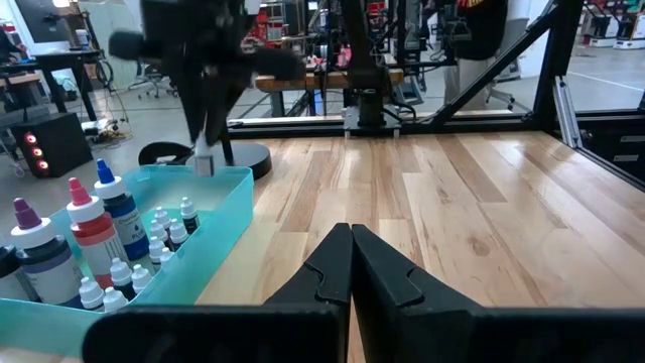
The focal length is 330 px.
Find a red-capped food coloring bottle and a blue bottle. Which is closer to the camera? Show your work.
Red-capped food coloring bottle: at (93, 227), depth ≈ 31.5 cm
Blue bottle: at (119, 205), depth ≈ 35.8 cm
Comparison: 31.5 < 35.8
Closer: red-capped food coloring bottle
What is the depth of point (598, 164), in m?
0.540
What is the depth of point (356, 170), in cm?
57.4
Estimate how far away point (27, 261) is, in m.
0.272
